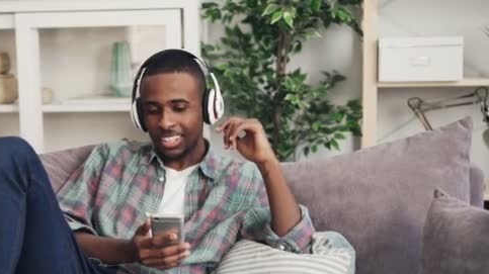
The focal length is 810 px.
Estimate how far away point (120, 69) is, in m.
2.81
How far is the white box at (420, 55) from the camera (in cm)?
262.7
